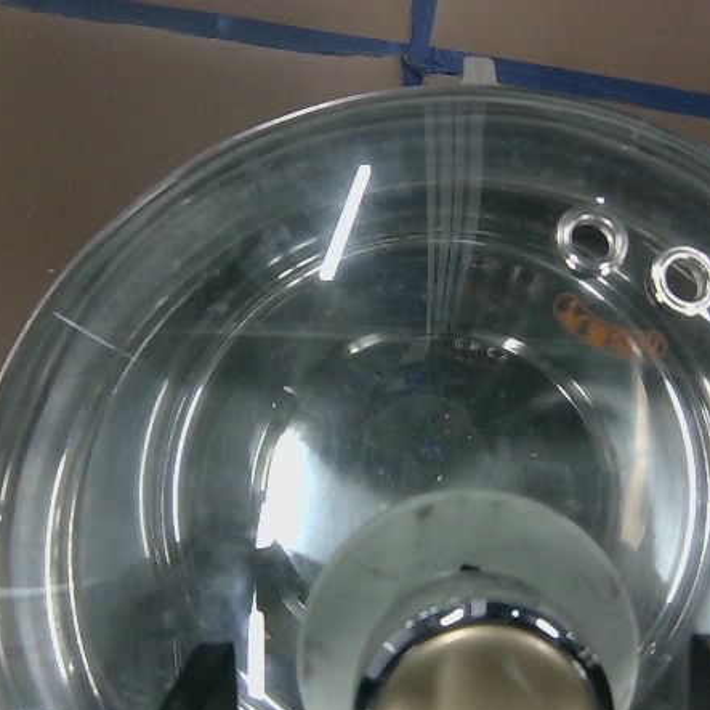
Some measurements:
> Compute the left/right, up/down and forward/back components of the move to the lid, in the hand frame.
15 mm left / 77 mm up / 108 mm forward.
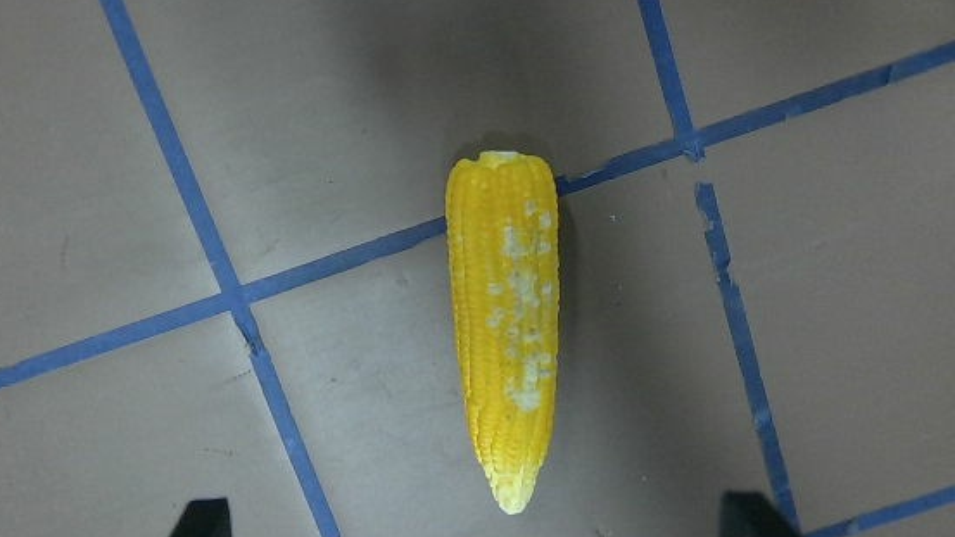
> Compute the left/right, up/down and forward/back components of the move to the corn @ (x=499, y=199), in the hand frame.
27 mm right / 48 mm up / 198 mm forward.
